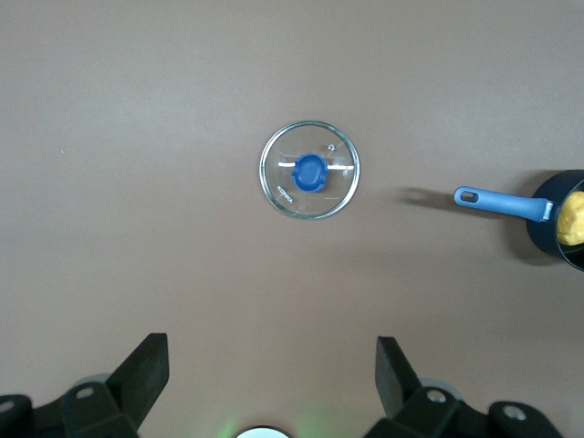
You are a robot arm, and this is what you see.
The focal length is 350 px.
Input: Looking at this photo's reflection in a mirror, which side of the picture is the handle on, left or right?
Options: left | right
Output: left
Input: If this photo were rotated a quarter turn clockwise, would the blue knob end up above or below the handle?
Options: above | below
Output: above
